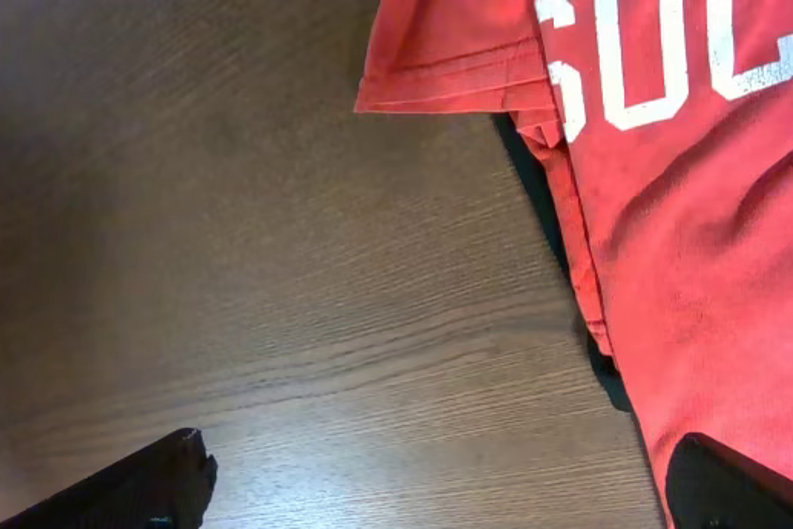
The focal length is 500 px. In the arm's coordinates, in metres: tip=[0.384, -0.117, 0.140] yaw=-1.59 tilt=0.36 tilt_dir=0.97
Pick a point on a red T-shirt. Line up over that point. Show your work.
Red T-shirt: at (730, 137)
Spot straight below the gripper: (535, 279)
Offset right in the picture ≈ 0.068 m
Offset up in the picture ≈ 0.062 m
Picture right, in the arm's axes = (cos(yaw), sin(yaw)) = (cos(-1.59), sin(-1.59)) = (-0.019, -1.000)
Picture up, in the arm's axes = (-sin(yaw), cos(yaw)) = (1.000, -0.019)
Move = offset right × picture right + offset up × picture up = 0.068 × (-0.019, -1.000) + 0.062 × (1.000, -0.019) = (0.061, -0.069) m
New position = tip + move = (0.384, -0.117) + (0.061, -0.069) = (0.445, -0.186) m
Distance to move = √(0.061² + (-0.069)²) = 0.092 m
Lined up to begin with (within 0.02 m)? 0.092 ≥ 0.02, so no
